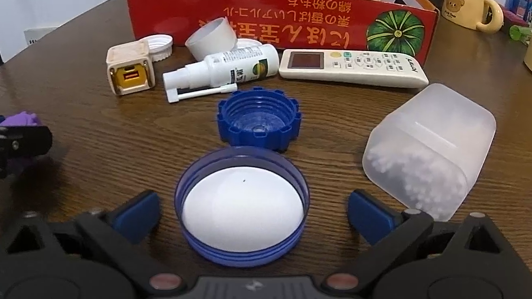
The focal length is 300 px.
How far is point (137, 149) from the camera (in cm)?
19.1
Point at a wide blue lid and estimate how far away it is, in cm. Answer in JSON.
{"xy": [241, 206], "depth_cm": 15.0}
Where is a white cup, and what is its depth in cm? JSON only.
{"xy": [211, 40], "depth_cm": 25.5}
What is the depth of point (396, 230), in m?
0.076
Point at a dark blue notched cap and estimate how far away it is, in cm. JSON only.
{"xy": [259, 121], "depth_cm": 19.4}
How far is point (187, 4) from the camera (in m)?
0.283
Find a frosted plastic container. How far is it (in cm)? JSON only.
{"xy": [430, 148], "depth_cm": 13.4}
